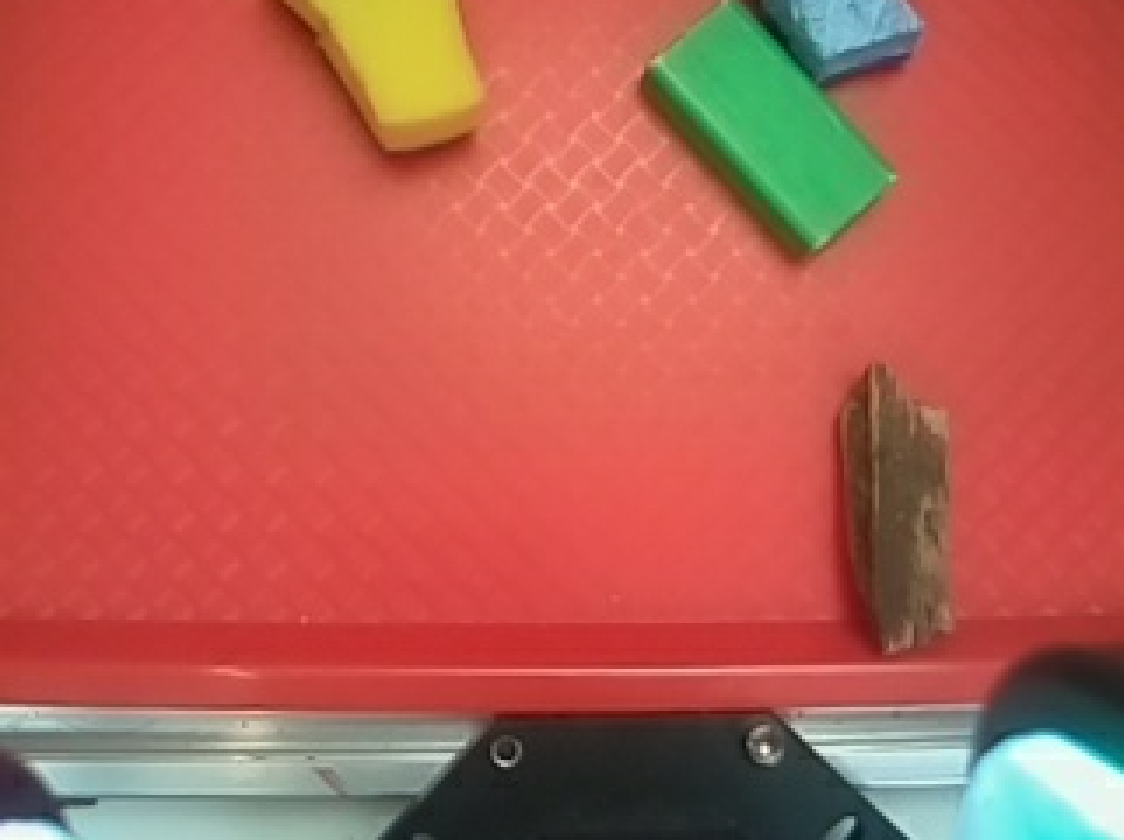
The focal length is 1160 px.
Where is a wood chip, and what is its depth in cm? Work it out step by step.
Pixel: (898, 509)
Endpoints: (894, 372), (900, 652)
Size in pixels = sqrt((900 - 894)^2 + (652 - 372)^2) = 280 px
Actual size: about 6.5 cm
Distance from the camera = focal length * actual size / size in pixels = 1160 * 6.5 / 280 = 26.9 cm
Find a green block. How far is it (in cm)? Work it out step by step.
Pixel: (768, 124)
Endpoints: (683, 37), (853, 223)
Size in pixels = sqrt((853 - 683)^2 + (223 - 37)^2) = 252 px
Actual size: about 6.1 cm
Distance from the camera = focal length * actual size / size in pixels = 1160 * 6.1 / 252 = 28.1 cm
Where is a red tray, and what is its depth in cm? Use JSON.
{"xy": [502, 442], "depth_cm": 28.4}
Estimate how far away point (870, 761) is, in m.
0.28
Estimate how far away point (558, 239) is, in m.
0.29
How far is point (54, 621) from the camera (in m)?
0.28
